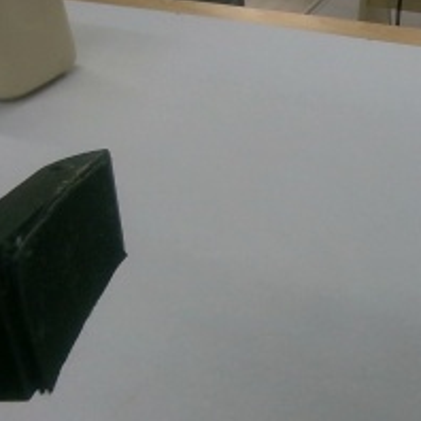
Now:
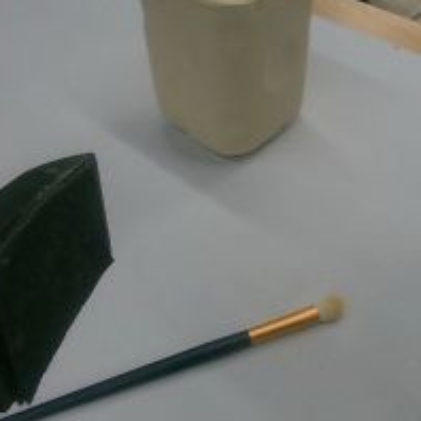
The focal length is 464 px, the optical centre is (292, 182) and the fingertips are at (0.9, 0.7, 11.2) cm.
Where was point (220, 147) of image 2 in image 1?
out of view
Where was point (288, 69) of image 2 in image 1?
[40, 12]
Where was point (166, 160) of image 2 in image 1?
out of view
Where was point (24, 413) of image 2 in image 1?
out of view
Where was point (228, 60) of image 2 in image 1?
out of view
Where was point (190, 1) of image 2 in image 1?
out of view
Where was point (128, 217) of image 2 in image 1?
out of view
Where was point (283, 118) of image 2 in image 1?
[56, 63]
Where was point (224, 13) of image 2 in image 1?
out of view
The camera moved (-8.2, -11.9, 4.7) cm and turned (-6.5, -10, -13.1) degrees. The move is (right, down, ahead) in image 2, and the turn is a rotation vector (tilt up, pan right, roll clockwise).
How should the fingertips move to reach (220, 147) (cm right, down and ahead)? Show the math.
Match in image 1: out of view, so can't triangulate
Depth by eye ≈ 29.3 cm
Right of the camera = (x − centre x) × depth / focal length = (220 − 292) × 29.3 / 464 = -4.5 cm
Down from the camera = (y − centre y) × depth / focal length = (147 − 182) × 29.3 / 464 = -2.2 cm
Offset = (right, down, depth) − fingertips = (-4.5, -2.2, 29.3) − (0.9, 0.7, 11.2) = (-5.4, -2.9, 18.1) cm
Between the fingers? no
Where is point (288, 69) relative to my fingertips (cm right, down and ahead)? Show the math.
Match in image 1: (40, 12)
Lens distortion: small
Corrected for the turn = (40, 12) rotated by (6.5, 10, 13.1) degrees = (175, -80)
Shift in y = -80 − 69 = -149 px
Pixels from centre = -80 − 182 = -262 px
Depth = (focal length × move down − pixels from centre × move ahead) / shift = (464 × (-11.9) − (-262) × 4.7) / (-149) = (-5521.6 − (-1231.4)) / (-149) = -4290.2 / (-149) = 28.8 cm
Right of the camera = (x − centre x) × depth / focal length = (288 − 292) × 28.8 / 464 = -0.2 cm
Down from the camera = (y − centre y) × depth / focal length = (69 − 182) × 28.8 / 464 = -7.0 cm
Offset = (right, down, depth) − fingertips = (-0.2, -7.0, 28.8) − (0.9, 0.7, 11.2) = (-1.1, -7.7, 17.6) cm
Between the fingers? no
